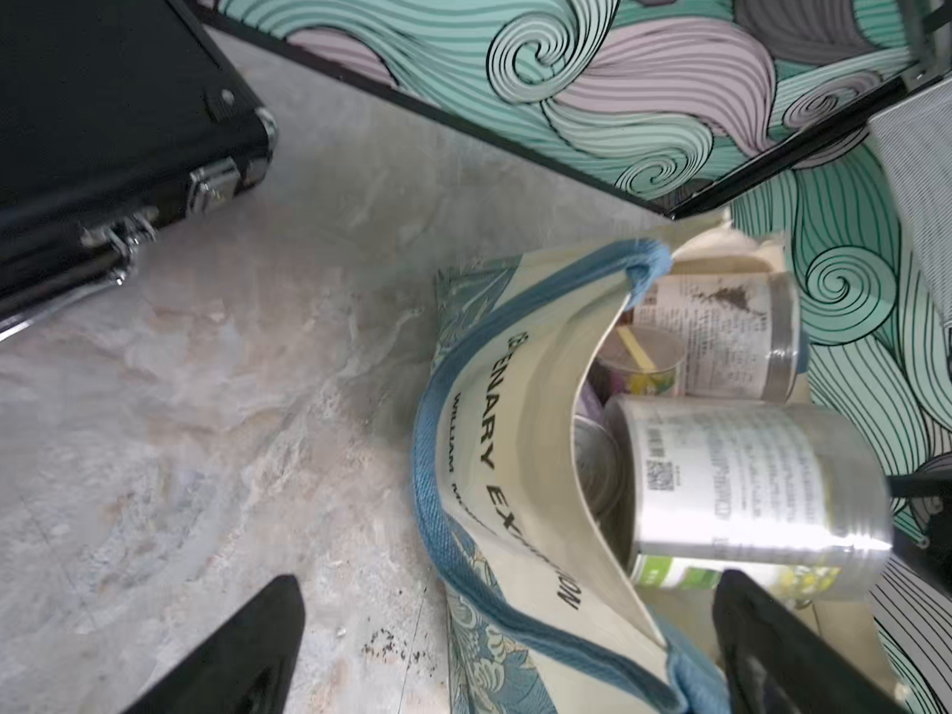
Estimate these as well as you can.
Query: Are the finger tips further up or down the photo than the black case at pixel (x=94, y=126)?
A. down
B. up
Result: A
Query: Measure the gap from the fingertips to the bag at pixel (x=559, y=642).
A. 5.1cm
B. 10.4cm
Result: B
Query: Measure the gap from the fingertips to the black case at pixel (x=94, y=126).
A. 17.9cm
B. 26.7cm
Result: B
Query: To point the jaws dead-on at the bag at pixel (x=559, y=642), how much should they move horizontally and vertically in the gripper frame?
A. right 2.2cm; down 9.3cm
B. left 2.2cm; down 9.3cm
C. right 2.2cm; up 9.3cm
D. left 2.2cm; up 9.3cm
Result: A
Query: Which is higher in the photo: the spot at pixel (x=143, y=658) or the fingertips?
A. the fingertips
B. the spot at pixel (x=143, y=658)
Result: A
